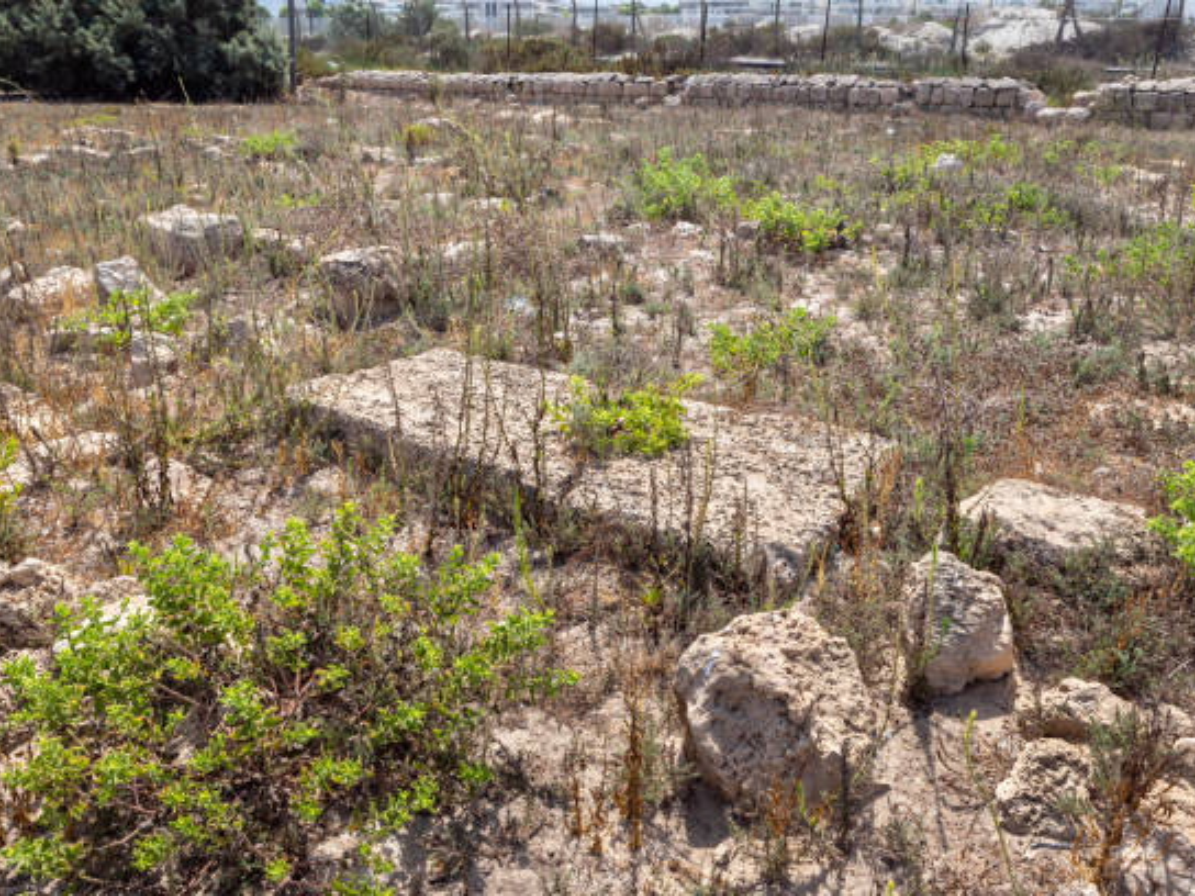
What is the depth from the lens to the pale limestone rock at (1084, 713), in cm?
262.3
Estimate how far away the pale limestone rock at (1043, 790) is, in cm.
239.8
